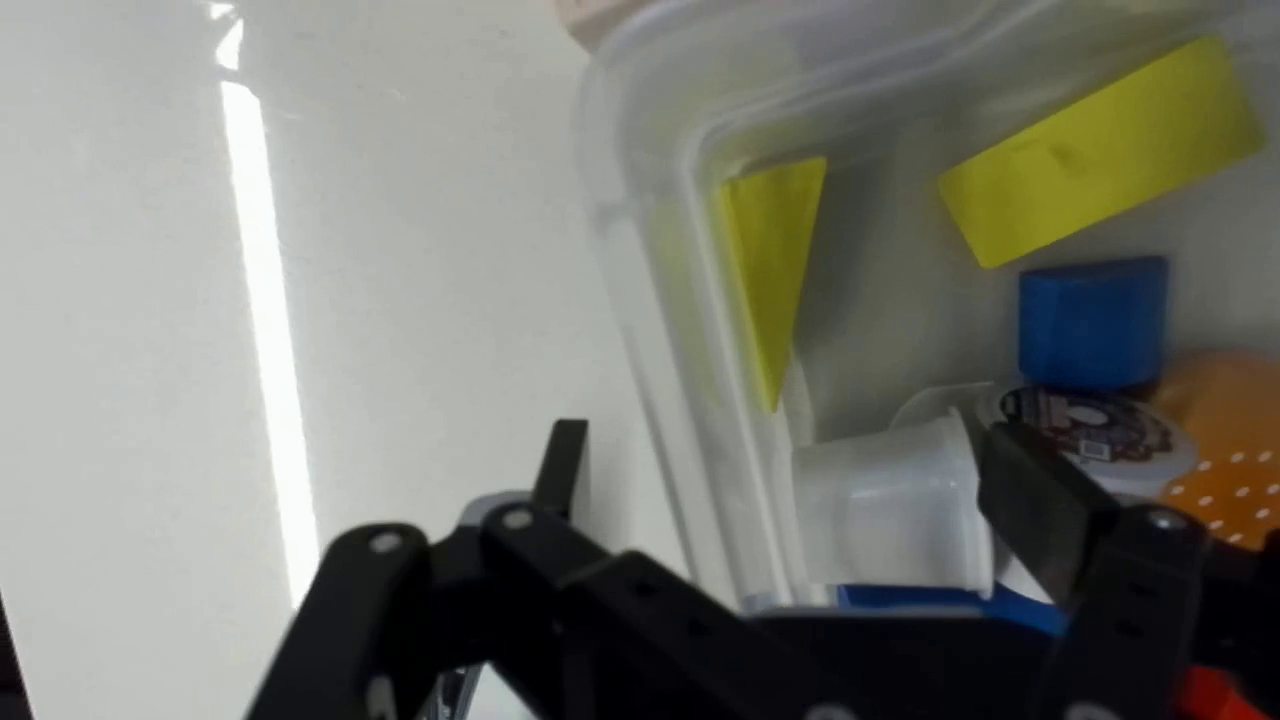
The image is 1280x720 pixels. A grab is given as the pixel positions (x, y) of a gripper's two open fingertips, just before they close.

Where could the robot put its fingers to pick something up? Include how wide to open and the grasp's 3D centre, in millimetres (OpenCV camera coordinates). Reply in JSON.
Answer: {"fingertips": [[685, 269], [825, 281]], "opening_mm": 39, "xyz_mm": [30, -24, 205]}

